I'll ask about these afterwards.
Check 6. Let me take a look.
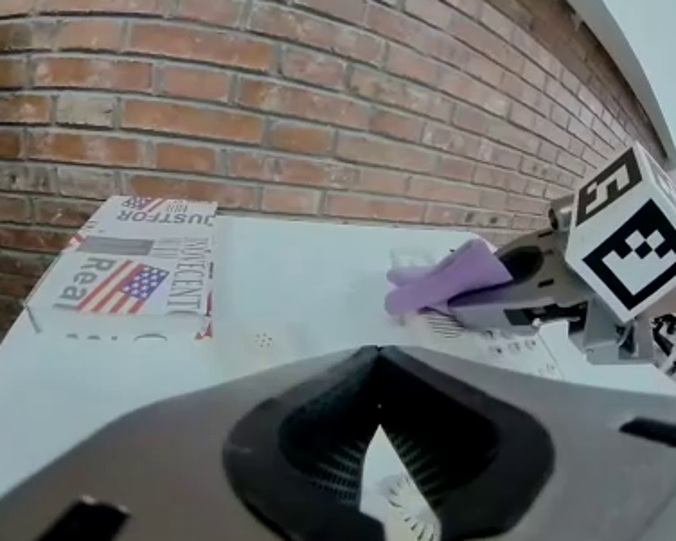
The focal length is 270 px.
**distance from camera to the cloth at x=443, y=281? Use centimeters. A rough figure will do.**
23

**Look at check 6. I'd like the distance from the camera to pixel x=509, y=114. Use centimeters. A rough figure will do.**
52

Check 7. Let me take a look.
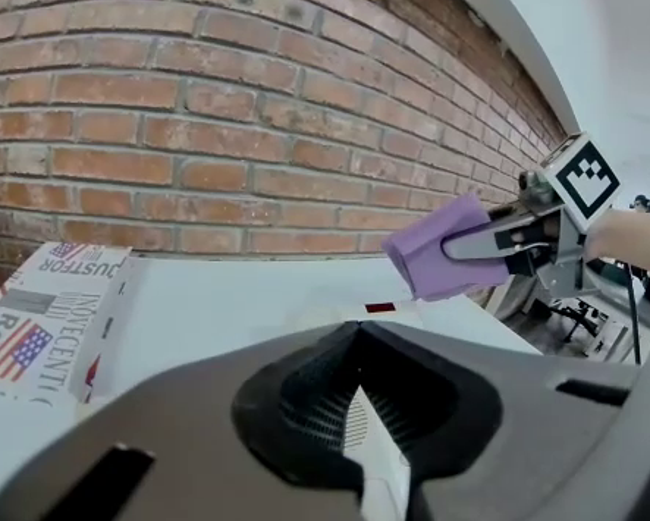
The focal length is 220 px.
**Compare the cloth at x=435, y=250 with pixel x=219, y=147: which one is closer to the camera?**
cloth at x=435, y=250

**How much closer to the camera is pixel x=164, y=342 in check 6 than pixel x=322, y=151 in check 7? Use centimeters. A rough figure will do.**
14

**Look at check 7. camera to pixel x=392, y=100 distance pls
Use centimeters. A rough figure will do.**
36

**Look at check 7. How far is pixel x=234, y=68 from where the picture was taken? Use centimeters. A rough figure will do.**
26

